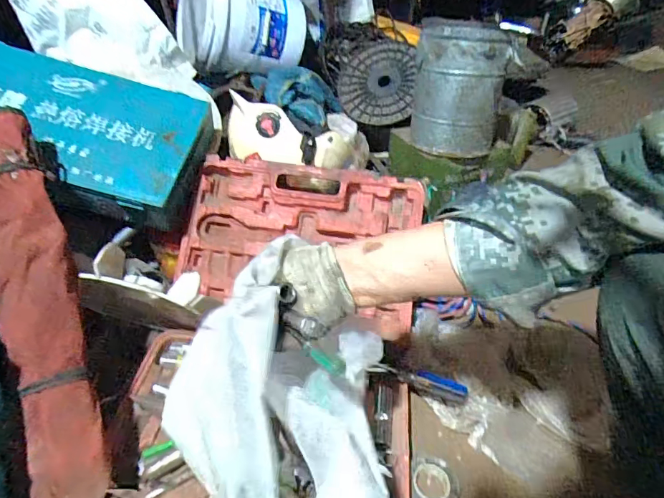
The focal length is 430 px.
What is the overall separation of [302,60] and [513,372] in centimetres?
95.8

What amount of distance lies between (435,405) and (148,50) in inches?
33.45

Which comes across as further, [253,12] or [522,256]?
[253,12]

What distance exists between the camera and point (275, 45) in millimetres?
1109

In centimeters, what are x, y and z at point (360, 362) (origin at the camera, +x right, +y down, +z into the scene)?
(2.9, 11.1, 43.2)

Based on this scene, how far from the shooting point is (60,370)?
0.49 m

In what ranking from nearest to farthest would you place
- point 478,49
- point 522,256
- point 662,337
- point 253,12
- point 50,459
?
point 662,337, point 522,256, point 50,459, point 478,49, point 253,12

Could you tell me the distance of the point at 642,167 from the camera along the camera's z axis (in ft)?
0.92

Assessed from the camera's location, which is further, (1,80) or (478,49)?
(478,49)

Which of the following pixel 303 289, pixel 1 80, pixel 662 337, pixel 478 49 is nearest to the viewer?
pixel 662 337

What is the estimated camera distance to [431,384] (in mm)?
604

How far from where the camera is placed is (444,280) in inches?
14.67

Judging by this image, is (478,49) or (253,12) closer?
(478,49)

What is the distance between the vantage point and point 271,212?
731 millimetres

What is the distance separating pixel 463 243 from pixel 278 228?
16.30 inches

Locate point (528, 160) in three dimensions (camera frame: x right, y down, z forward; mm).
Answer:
(675, -305, 1454)

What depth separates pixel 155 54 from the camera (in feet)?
2.86

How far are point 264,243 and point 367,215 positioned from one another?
0.17 meters

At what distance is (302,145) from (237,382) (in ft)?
1.51

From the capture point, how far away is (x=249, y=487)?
0.35m

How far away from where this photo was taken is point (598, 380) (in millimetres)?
646

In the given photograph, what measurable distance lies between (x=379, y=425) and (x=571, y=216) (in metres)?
0.38

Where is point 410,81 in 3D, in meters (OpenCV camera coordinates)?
(0.208, -0.442, 1.113)
